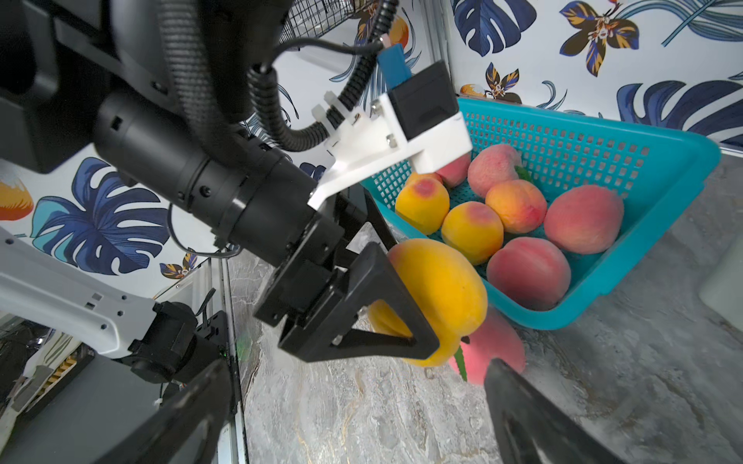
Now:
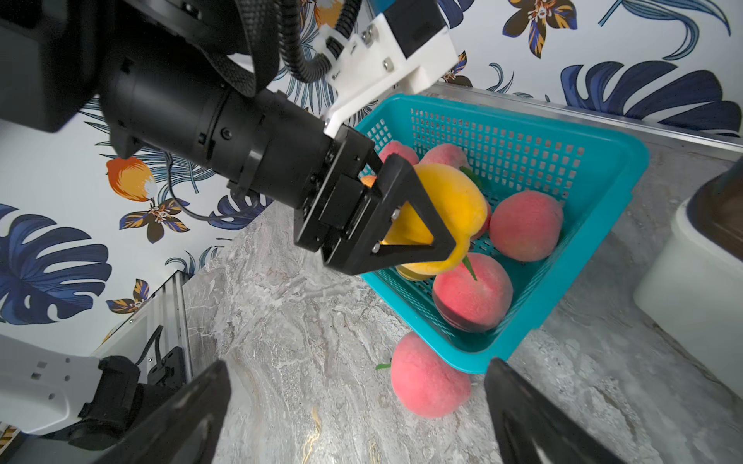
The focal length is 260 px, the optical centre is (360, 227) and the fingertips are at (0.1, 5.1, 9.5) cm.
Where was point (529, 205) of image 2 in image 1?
[590, 197]
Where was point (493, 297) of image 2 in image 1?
[553, 274]
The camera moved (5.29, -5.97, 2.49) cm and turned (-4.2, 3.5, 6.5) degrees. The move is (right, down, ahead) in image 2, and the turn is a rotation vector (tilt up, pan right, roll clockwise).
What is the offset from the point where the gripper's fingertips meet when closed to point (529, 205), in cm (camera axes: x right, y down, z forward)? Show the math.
In image 1: (590, 197)
Lens distortion: small
Corrected for the turn = (590, 197) rotated by (4.2, -3.5, -6.5) degrees = (560, 155)
Disparity in y = 155 - 205 = -50 px
Pixels from centre = 155 - 227 = -72 px
Depth = (focal length · move down - pixels from centre · move ahead) / disparity = (260 · (-5.97) - (-72) · 2.49) / (-50) = (-1552.2 - (-179.28)) / (-50) = -1372.92 / (-50) = 27.5 cm
Right of the camera ≈ 18.1 cm
Down from the camera ≈ -2.2 cm
Offset = (right, down, depth) - fingertips = (18.1, -2.2, 27.5) - (0.1, 5.1, 9.5) = (18.0, -7.3, 18.0) cm
Between the fingers? no
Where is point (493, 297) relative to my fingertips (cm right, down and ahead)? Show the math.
In image 1: (553, 274)
Lens distortion: small
Corrected for the turn = (553, 274) rotated by (4.2, -3.5, -6.5) degrees = (531, 233)
Disparity in y = 233 - 297 = -64 px
Pixels from centre = 233 - 227 = 6 px
Depth = (focal length · move down - pixels from centre · move ahead) / disparity = (260 · (-5.97) - 6 · 2.49) / (-64) = (-1552.2 - 14.94) / (-64) = -1567.14 / (-64) = 24.5 cm
Right of the camera ≈ 12.6 cm
Down from the camera ≈ 6.1 cm
Offset = (right, down, depth) - fingertips = (12.6, 6.1, 24.5) - (0.1, 5.1, 9.5) = (12.5, 1.0, 15.0) cm
Between the fingers? no
